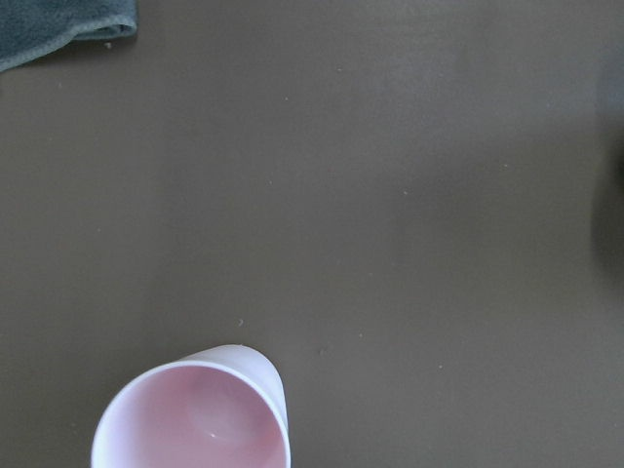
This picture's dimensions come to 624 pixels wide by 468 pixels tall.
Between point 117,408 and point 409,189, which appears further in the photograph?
point 409,189

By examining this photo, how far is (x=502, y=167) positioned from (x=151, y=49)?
21.5cm

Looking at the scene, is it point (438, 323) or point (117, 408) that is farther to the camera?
point (438, 323)

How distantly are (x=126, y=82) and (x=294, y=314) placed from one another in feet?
0.551

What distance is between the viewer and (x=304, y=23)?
0.264 meters

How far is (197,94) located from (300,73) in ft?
0.202

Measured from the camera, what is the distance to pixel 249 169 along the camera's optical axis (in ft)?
0.854

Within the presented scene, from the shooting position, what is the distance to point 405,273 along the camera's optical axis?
0.255 m

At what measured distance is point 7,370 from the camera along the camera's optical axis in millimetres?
259

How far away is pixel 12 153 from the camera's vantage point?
0.869 ft

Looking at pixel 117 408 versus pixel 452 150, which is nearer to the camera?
pixel 117 408

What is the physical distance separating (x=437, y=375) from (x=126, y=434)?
6.33 inches

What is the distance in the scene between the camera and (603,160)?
255 millimetres

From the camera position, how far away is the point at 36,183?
0.264 meters

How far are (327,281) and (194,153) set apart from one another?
4.19 inches

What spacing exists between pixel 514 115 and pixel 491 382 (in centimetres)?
15.1

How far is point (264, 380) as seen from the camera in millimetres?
195

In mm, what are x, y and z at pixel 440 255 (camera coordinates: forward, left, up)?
(255, -72, -13)

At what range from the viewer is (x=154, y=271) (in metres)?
0.259

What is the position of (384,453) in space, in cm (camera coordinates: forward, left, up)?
(25.1, -4.0, -12.3)

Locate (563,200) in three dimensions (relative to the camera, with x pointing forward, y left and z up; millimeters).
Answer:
(254, -141, 18)
